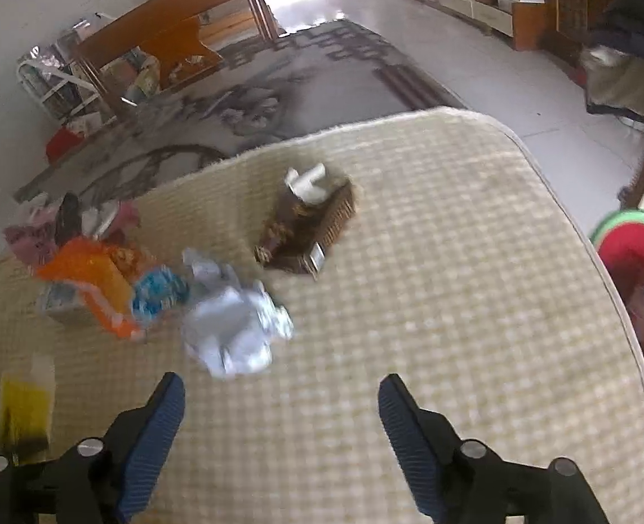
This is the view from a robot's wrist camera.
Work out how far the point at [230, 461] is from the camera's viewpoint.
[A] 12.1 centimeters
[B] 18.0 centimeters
B
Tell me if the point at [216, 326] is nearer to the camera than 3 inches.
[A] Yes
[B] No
B
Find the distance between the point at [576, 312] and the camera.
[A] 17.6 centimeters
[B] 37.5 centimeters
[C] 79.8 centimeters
A
